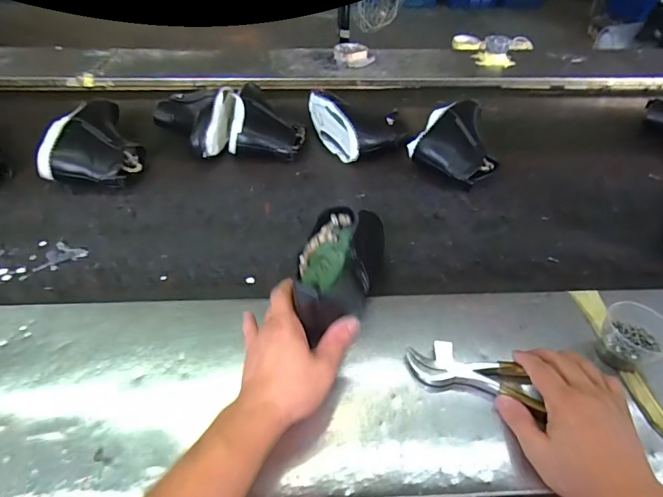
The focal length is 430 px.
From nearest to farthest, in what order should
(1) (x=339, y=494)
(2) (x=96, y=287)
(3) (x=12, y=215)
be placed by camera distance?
(1) (x=339, y=494) < (2) (x=96, y=287) < (3) (x=12, y=215)

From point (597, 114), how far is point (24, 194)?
48.00 inches

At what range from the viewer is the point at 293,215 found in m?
0.689

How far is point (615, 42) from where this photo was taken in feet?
4.977

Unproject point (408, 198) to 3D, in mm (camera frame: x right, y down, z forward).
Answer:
(131, -85, 735)

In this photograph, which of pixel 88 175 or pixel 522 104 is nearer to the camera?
pixel 88 175

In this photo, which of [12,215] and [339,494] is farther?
[12,215]

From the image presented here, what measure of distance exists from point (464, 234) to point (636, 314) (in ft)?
0.870

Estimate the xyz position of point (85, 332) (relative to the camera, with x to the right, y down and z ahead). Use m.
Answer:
(-0.274, 0.094, 0.479)

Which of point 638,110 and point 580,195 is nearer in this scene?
point 580,195

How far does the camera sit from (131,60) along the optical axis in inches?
41.58

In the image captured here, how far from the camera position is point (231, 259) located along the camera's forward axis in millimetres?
621

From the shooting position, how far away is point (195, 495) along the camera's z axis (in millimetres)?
291

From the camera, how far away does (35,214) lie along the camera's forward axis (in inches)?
27.60

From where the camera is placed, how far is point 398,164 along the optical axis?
809 mm

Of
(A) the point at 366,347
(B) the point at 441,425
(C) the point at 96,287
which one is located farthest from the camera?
(C) the point at 96,287

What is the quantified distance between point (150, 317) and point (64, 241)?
0.257 meters

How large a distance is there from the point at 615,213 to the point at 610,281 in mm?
163

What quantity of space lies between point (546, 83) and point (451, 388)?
98.9 cm

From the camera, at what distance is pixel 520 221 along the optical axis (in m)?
0.694

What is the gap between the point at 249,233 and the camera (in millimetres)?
664

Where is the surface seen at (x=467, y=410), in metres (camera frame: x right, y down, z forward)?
(0.133, 0.158, 0.419)

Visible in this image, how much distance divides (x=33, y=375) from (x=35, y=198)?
40.9cm
